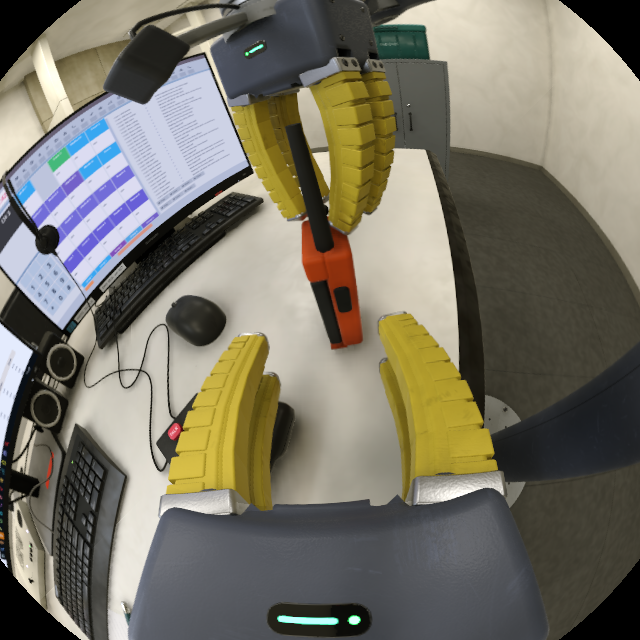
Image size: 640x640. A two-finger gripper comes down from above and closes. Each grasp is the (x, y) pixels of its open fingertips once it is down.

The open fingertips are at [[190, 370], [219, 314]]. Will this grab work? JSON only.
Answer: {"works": false, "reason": "finger_hits_object"}

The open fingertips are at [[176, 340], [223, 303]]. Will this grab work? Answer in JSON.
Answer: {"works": true}

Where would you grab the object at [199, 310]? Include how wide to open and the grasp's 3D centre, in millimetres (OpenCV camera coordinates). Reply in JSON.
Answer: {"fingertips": [[178, 347], [215, 298]], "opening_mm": 87, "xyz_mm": [-168, 3, 299]}

